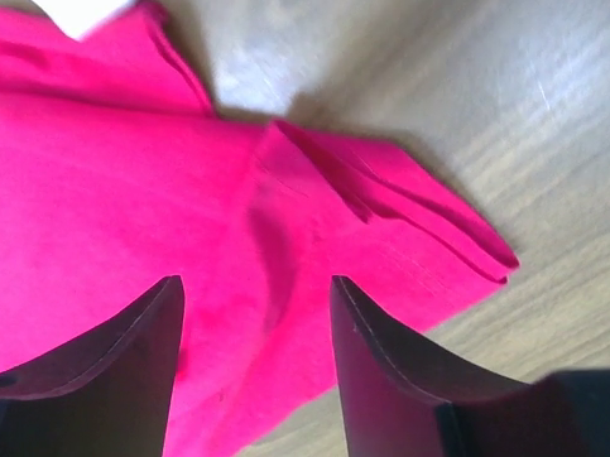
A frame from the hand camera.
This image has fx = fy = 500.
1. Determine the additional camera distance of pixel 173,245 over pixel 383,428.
157 mm.
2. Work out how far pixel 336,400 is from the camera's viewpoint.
281 mm.
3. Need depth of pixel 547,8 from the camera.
169 mm.
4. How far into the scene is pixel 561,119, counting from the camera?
186 mm.
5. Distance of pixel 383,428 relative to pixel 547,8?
154 mm.
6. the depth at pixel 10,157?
234 mm.
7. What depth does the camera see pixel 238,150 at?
204 mm.
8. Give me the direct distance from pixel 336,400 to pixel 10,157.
214 mm.
